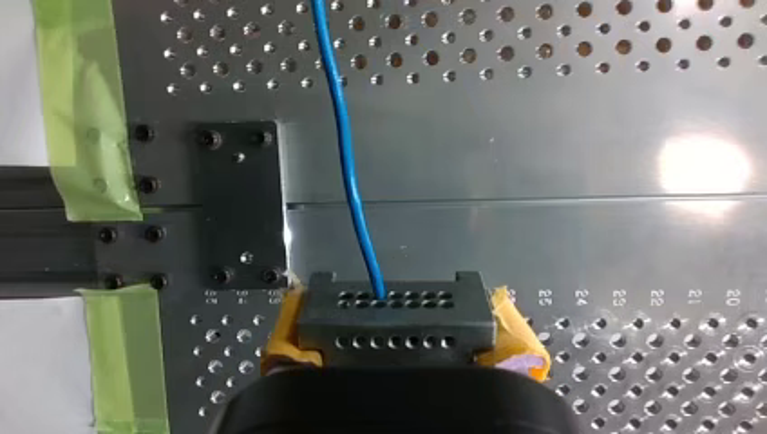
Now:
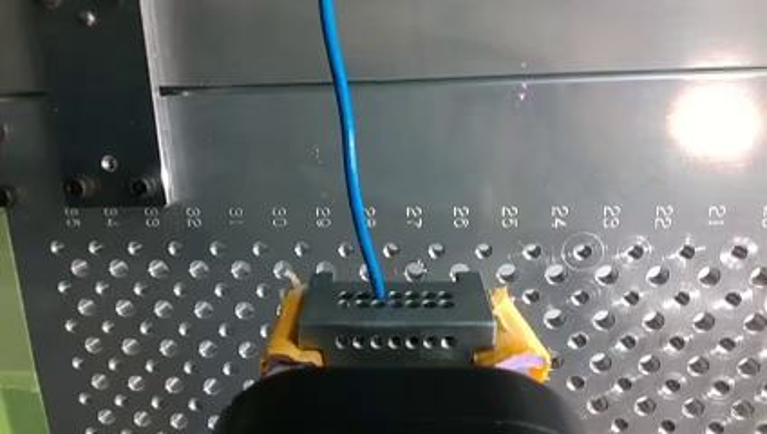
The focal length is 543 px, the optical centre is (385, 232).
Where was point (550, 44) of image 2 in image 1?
[572, 177]
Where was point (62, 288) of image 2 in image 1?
[196, 351]
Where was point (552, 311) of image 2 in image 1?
[578, 368]
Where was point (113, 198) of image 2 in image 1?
[246, 283]
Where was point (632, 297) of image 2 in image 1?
[637, 357]
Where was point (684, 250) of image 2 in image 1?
[673, 322]
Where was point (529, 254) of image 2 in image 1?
[560, 324]
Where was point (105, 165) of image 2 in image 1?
[243, 259]
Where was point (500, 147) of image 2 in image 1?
[537, 247]
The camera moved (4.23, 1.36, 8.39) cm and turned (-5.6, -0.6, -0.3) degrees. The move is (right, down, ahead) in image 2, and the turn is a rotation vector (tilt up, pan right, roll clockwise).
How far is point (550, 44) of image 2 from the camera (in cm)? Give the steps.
Match in image 1: (572, 177)
Lens distortion: small
With the camera's turn undone = (572, 177) rotated by (5.6, 0.6, 0.3) degrees = (582, 123)
Parallax in y = 123 − 44 = 79 px
Pixels from centre = 123 − 232 = -109 px
Depth = (focal length × move down − pixels from centre × move ahead) / parallax = (543 × 1.36 − (-109) × 8.39) / 79 = (738.48 − (-914.51)) / 79 = 1652.99 / 79 = 20.9 cm
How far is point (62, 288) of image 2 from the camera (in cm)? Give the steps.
Match in image 1: (196, 351)
Lens distortion: small
With the camera's turn undone = (196, 351) rotated by (5.6, 0.6, 0.3) degrees = (205, 295)
Parallax in x = 205 − 62 = 143 px
Pixels from centre = 205 − 385 = -180 px
Depth = (focal length × move right − pixels from centre × move ahead) / parallax = (543 × 4.23 − (-180) × 8.39) / 143 = (2296.89 − (-1510.2)) / 143 = 3807.09 / 143 = 26.6 cm
